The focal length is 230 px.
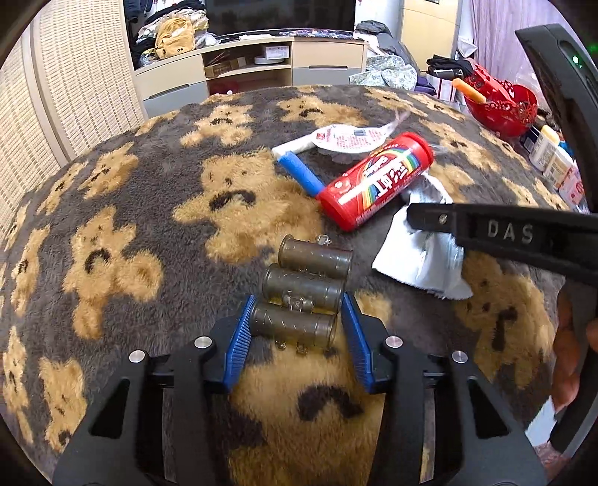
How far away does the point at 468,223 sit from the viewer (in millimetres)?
73

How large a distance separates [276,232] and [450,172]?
0.196 meters

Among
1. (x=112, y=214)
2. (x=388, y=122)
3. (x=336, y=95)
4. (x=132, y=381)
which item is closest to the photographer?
(x=132, y=381)

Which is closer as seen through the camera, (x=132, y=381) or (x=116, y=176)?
(x=132, y=381)

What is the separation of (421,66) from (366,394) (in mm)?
1999

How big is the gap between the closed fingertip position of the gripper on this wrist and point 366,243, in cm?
5.6

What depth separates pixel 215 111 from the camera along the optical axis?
0.949ft

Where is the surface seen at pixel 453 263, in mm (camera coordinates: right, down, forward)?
(97, 14, 122)

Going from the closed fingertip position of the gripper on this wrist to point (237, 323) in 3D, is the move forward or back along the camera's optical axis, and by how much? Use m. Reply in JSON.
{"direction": "back", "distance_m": 0.042}

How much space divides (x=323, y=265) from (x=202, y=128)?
24.7 cm

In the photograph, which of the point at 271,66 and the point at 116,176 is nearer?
the point at 116,176

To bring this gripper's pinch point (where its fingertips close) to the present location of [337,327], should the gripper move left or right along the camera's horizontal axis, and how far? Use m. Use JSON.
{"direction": "right", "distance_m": 0.020}

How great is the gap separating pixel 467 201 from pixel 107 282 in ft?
1.027

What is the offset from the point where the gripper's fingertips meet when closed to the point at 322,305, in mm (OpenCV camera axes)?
(12, -3, -19)

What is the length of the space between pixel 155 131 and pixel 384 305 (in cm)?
36.5

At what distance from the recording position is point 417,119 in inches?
11.14

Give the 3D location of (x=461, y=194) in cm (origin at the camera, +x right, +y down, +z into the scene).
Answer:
(15.5, -4.4, 17.9)

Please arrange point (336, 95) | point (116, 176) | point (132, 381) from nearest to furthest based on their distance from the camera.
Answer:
point (132, 381), point (116, 176), point (336, 95)

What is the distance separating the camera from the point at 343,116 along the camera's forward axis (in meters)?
0.266

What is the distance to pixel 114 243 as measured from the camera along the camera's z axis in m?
0.144

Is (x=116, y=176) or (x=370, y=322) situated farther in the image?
(x=116, y=176)

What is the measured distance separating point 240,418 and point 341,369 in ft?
0.184

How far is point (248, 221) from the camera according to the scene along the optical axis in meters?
0.157

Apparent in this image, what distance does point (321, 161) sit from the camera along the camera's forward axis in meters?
0.200

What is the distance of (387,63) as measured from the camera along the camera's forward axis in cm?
117.2

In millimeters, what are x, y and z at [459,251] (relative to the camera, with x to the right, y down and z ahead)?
(103, 7, 122)

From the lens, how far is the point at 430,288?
0.122 metres
